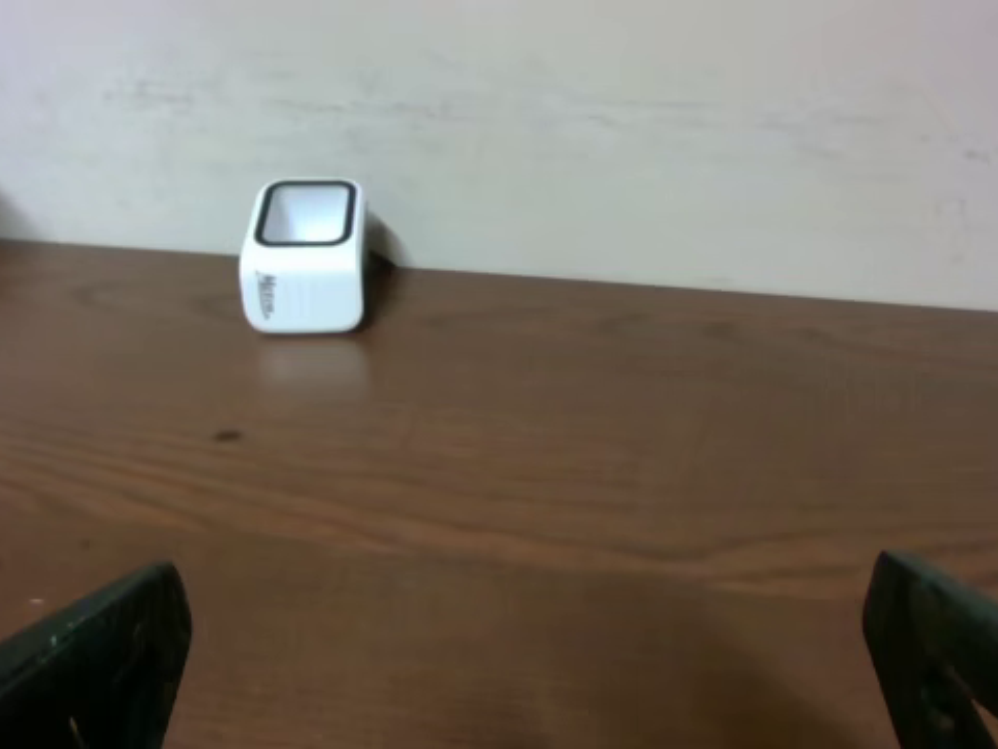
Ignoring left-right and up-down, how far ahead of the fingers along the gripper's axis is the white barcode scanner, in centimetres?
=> 39.9cm
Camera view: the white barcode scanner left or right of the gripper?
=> Left
